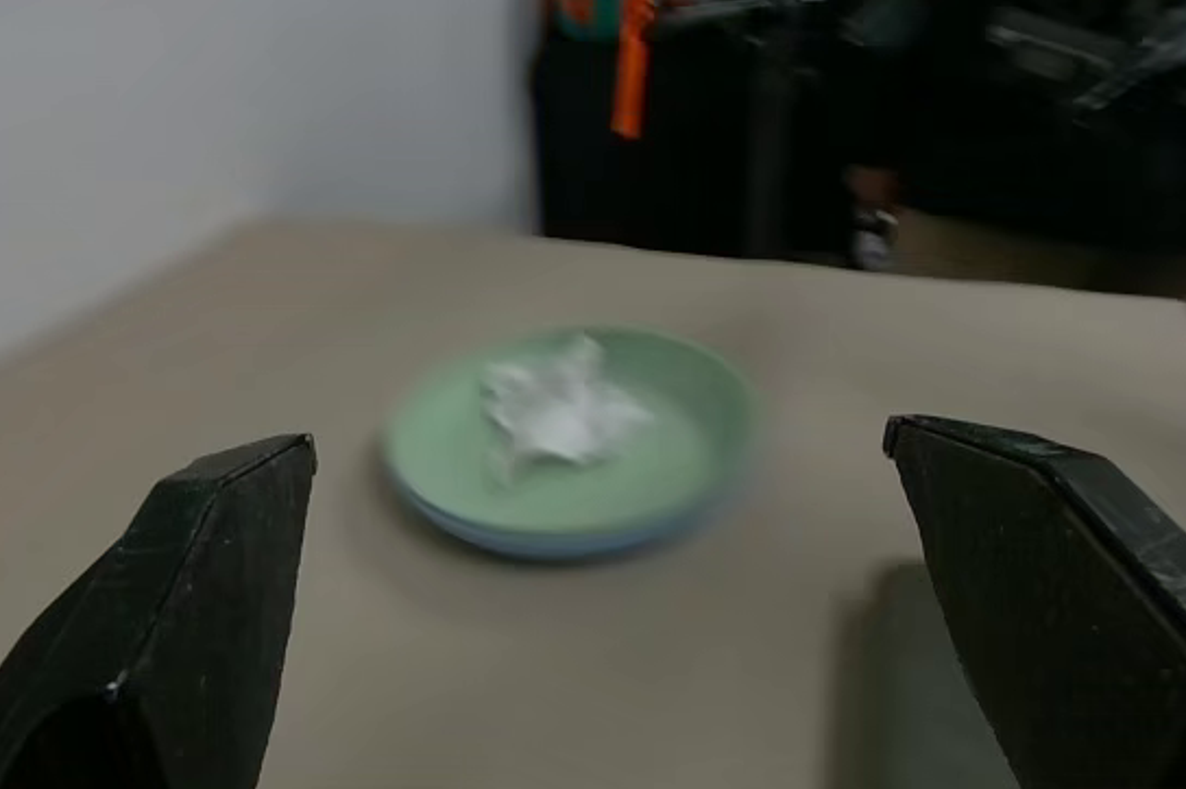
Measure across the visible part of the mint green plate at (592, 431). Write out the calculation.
Physical size ~ 18.3 cm
Edges: (386, 439), (752, 425)
Apparent size = sqrt((752 - 386)**2 + (439 - 425)**2) = 366 px
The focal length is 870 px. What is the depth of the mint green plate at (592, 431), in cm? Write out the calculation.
Depth = focal length * physical size / apparent size = 870 * 18.3 / 366 = 43.5 cm
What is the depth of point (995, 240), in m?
0.908
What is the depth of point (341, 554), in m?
0.396
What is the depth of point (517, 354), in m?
0.502
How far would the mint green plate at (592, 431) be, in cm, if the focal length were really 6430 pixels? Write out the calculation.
Depth = focal length * physical size / apparent size = 6430 * 18.3 / 366 = 321.5 cm
